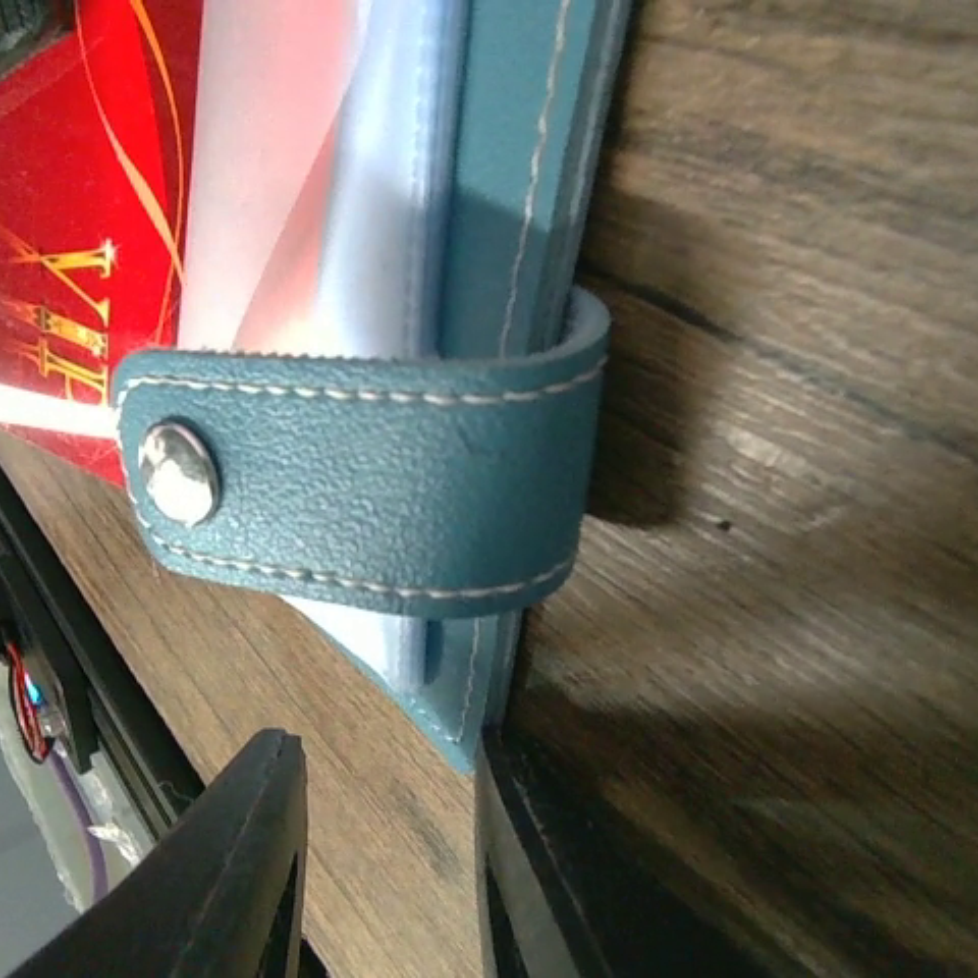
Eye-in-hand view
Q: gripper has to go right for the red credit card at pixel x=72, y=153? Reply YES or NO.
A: NO.
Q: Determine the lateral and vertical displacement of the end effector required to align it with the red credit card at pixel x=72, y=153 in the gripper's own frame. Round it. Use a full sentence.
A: To line the gripper up with the red credit card at pixel x=72, y=153 in its own frame, it should move 4 cm to the left and 7 cm up.
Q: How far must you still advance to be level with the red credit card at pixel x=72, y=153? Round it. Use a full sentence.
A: The along-axis distance from the fingertips to the red credit card at pixel x=72, y=153 works out to 3 cm.
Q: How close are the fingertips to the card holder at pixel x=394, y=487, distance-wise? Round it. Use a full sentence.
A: Distance from the claw tips to the card holder at pixel x=394, y=487 is estimated at 5 cm.
